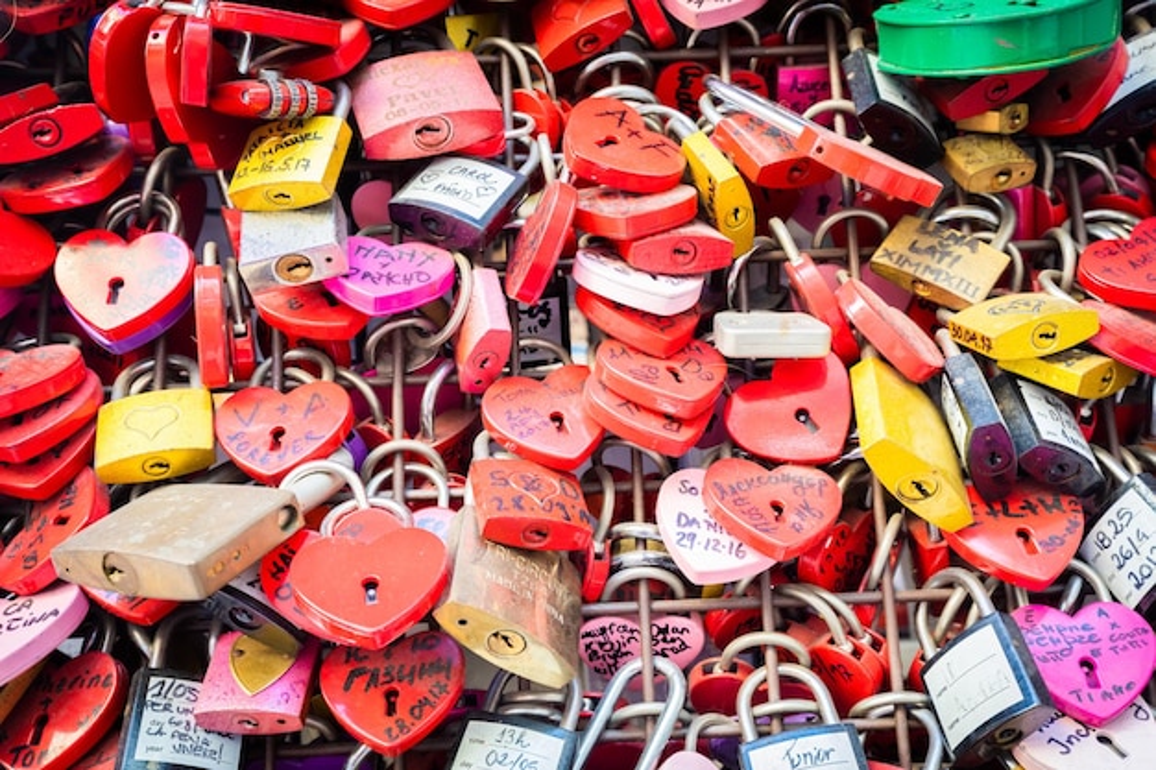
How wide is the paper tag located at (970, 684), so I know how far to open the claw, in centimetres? About 2.7 centimetres across.
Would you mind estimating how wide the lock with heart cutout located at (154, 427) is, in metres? My estimate is 0.034 metres.
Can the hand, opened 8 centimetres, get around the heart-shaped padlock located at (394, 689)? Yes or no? Yes.
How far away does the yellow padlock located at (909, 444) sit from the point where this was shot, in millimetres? 576 millimetres.
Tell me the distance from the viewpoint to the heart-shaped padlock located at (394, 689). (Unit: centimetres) Close to 56.1 centimetres.
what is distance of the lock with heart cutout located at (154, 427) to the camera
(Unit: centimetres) Roughly 58.9 centimetres from the viewpoint.
